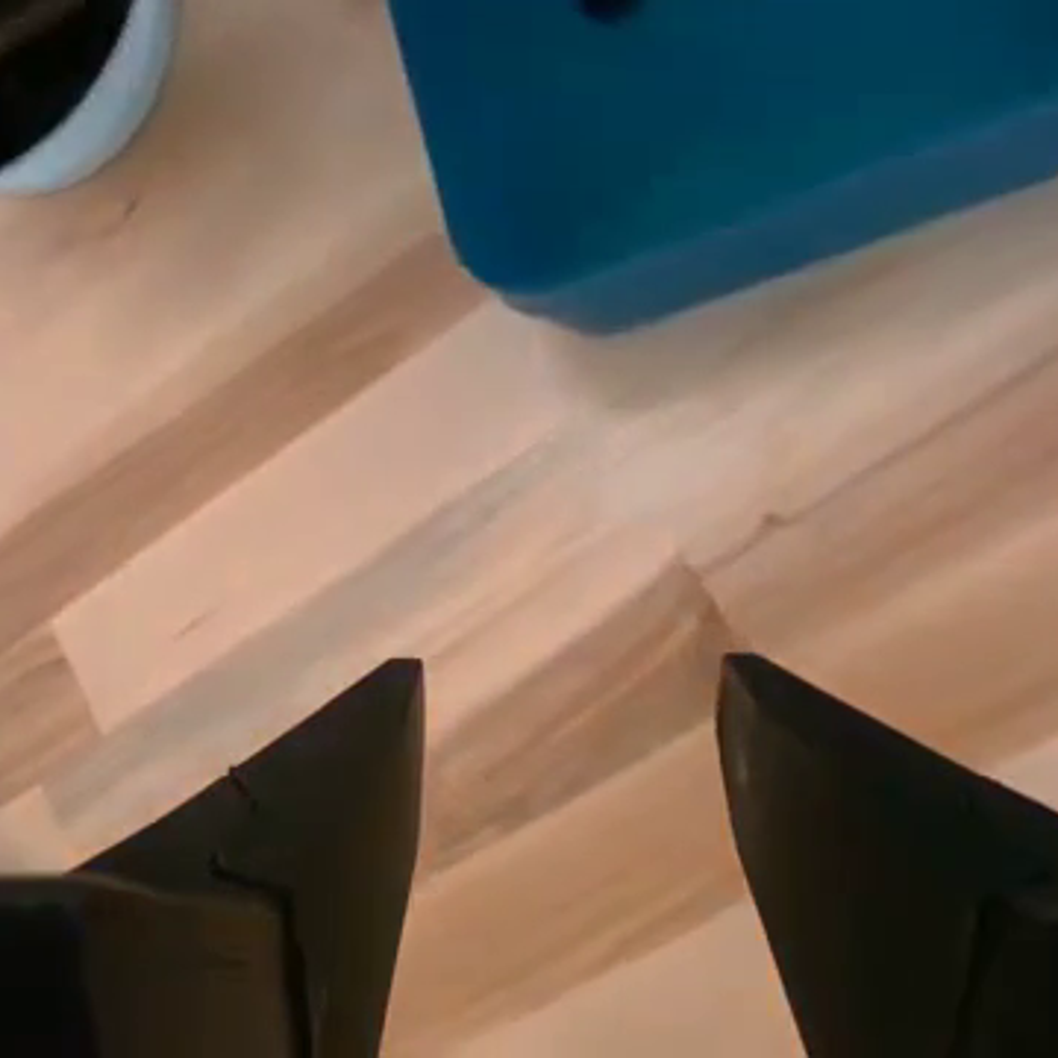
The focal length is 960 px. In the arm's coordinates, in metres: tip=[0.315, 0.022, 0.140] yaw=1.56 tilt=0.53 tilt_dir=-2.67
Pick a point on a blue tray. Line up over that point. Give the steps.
Blue tray: at (683, 145)
Spot straight below the gripper: (680, 670)
Offset right in the picture ~ 0.005 m
Offset up in the picture ~ 0.144 m
Picture right, in the arm's axes = (cos(yaw), sin(yaw)) = (cos(1.56), sin(1.56)) = (0.011, 1.000)
Picture up, in the arm's axes = (-sin(yaw), cos(yaw)) = (-1.000, 0.011)
Move = offset right * picture right + offset up * picture up = 0.005 * (0.011, 1.000) + 0.144 * (-1.000, 0.011) = (-0.144, 0.007) m
Target = tip + move = (0.315, 0.022) + (-0.144, 0.007) = (0.171, 0.029) m
Length of the move = sqrt((-0.144)**2 + 0.007**2) = 0.144 m
Already lined up (within 0.02 m)? 0.144 >= 0.02, so no
